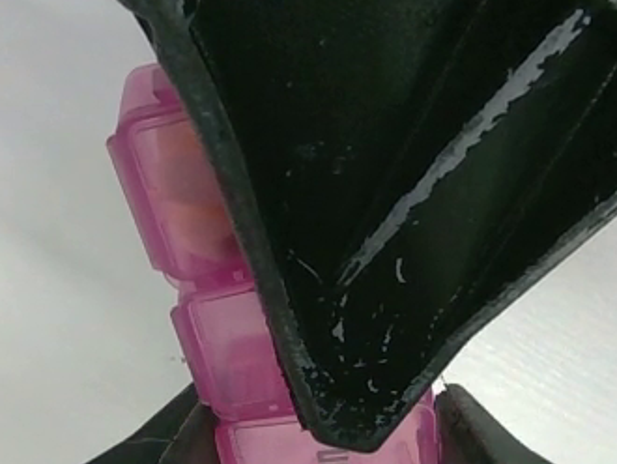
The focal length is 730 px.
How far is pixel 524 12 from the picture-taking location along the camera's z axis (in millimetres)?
76

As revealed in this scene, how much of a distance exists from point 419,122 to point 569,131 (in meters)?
0.018

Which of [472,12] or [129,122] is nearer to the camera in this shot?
[472,12]

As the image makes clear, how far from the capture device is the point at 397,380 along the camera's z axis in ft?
0.324

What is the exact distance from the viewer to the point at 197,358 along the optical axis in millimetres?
116

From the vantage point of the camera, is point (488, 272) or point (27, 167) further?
point (27, 167)

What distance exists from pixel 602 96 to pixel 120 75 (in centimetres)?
17.9

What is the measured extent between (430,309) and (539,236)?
16 millimetres

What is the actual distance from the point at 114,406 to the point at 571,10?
195 mm

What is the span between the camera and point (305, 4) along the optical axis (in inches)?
2.81

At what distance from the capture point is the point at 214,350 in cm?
11.5

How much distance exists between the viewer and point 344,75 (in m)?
0.076

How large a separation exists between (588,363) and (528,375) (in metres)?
0.020

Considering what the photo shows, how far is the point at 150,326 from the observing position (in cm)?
23.0

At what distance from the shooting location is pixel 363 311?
92 mm

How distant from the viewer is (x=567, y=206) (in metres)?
0.086

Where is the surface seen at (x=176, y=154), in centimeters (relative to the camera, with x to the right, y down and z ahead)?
(-1.8, -1.0, 10.1)

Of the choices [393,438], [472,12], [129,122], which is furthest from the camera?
[393,438]

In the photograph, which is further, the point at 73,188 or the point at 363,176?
the point at 73,188

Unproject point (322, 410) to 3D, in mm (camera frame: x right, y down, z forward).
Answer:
(2, 25, 99)

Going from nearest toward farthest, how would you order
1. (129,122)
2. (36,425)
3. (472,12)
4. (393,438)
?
(472,12) → (129,122) → (393,438) → (36,425)

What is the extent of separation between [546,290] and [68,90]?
0.163m

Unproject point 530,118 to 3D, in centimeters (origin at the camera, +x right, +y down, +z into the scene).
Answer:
(2.4, -1.2, 8.1)
